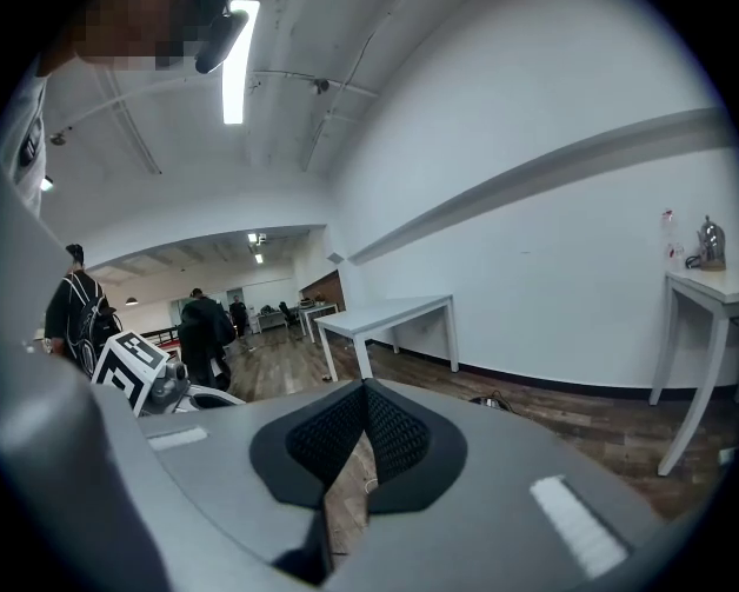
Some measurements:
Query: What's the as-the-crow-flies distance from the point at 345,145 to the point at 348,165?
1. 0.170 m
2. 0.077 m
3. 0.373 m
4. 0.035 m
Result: 3.
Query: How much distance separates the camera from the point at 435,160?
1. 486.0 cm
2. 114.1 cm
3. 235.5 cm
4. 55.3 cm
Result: 2.
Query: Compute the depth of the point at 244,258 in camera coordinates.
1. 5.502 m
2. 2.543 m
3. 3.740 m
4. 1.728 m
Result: 1.
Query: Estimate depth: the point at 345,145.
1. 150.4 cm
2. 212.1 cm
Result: 2.
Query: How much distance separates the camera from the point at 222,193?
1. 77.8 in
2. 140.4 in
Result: 1.
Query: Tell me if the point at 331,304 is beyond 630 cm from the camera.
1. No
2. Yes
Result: 1.
